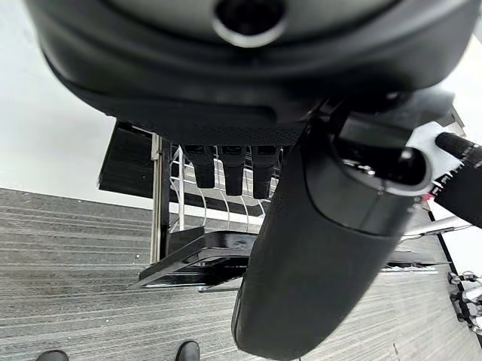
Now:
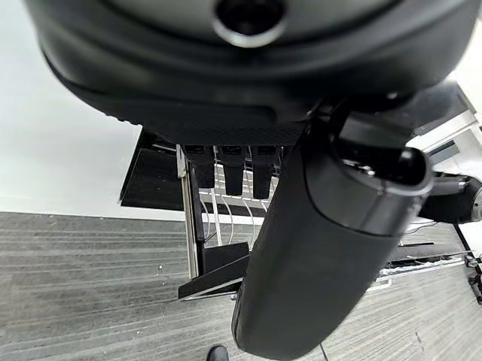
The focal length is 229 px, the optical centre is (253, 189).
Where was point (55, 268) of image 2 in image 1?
[25, 247]
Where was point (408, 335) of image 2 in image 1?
[386, 346]
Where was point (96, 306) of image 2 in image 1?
[64, 290]
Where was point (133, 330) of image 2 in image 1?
[102, 318]
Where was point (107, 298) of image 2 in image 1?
[77, 282]
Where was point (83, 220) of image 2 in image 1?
[61, 201]
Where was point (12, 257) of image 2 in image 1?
out of view
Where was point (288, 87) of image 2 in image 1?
on the gripper
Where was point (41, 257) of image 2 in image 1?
[12, 234]
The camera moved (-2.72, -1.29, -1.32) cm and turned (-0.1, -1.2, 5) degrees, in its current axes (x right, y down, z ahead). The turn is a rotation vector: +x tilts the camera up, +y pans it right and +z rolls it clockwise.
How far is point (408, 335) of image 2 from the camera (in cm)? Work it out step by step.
Match in image 1: (386, 346)
Lens distortion: small
With the camera's turn undone = (386, 346) rotated by (0.1, 1.2, -5) degrees = (406, 335)
Disparity in x = 406 - 408 = -2 px, too small to triangulate
Depth ≈ 128.1 cm
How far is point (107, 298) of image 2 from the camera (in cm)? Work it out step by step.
Match in image 1: (77, 282)
Lens distortion: small
With the camera's turn undone = (77, 282) rotated by (0.1, 1.2, -5) degrees = (93, 295)
Disparity in x = 93 - 107 = -14 px
Pixels from centre = 93 - 253 = -160 px
Depth = (focal length * move right - pixels from centre * move ahead) / disparity = (229 * (-2.72) - (-160) * (-1.32)) / (-14) = (-622.88 - 211.2) / (-14) = -834.08 / (-14) = 59.6 cm
